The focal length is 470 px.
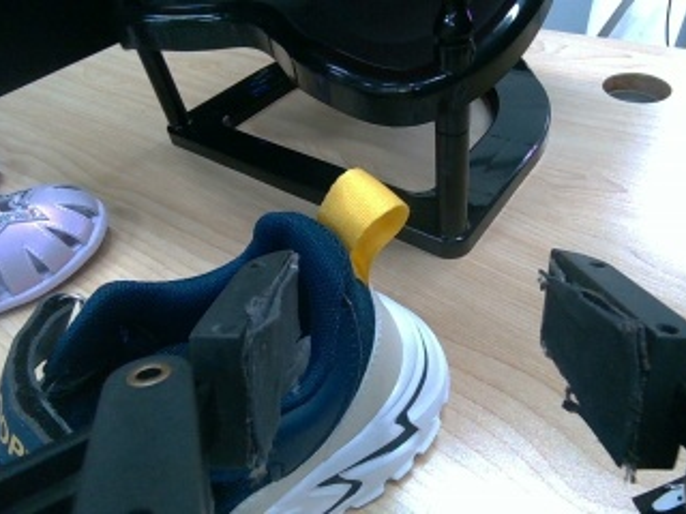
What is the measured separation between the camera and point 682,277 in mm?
222

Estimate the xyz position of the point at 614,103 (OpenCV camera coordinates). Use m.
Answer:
(0.205, -0.116, 0.335)

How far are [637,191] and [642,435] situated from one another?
0.25 m

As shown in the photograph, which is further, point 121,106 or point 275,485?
point 121,106

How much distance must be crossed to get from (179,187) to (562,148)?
27.2 cm

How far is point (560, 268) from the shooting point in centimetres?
9.5

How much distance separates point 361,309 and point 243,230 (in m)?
0.18

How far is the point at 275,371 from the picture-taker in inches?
3.32

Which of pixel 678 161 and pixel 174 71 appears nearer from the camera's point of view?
pixel 678 161

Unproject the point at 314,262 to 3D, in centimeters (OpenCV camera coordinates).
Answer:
(-0.7, 0.1, 12.1)

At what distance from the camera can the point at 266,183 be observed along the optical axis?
1.085 feet

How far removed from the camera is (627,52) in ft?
1.27

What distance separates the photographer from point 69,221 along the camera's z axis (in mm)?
290

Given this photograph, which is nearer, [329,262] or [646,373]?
[646,373]

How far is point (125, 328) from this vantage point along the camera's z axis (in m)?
0.15

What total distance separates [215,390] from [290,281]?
0.03 meters

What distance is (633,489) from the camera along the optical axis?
165mm

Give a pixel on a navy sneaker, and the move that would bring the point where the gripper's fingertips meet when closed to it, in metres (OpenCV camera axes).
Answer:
(341,350), offset (-0.018, 0.020, 0.020)
